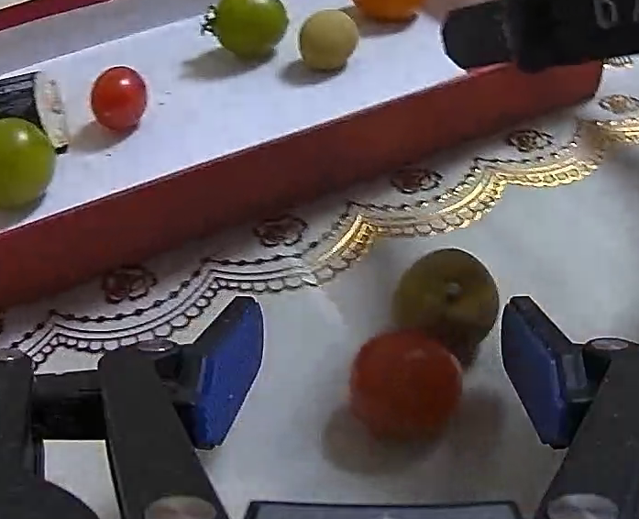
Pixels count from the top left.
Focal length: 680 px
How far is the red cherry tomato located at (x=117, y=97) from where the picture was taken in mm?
271mm
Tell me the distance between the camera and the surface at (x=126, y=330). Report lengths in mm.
202mm
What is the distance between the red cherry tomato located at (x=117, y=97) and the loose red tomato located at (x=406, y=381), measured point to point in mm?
180mm
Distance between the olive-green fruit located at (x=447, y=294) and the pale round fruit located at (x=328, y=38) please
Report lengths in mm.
164mm
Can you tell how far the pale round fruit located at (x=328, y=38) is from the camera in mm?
294mm
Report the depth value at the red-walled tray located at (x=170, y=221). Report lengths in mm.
214mm
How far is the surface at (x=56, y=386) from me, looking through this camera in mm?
98mm
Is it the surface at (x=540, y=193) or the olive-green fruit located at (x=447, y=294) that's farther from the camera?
The surface at (x=540, y=193)
